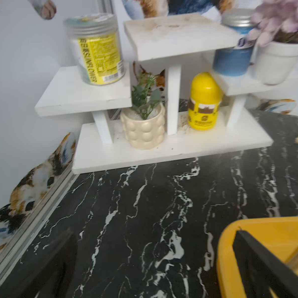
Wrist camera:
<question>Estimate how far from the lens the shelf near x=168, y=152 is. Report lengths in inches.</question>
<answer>15.0 in</answer>
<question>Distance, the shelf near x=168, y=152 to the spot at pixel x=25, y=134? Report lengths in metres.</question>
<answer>0.287 m</answer>
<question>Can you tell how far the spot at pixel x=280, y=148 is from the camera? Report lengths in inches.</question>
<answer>15.0 in</answer>
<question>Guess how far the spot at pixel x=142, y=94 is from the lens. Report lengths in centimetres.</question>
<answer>36.2 cm</answer>
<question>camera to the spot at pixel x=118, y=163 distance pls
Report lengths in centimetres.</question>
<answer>37.0 cm</answer>
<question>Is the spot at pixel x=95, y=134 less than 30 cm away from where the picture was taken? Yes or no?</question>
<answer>no</answer>
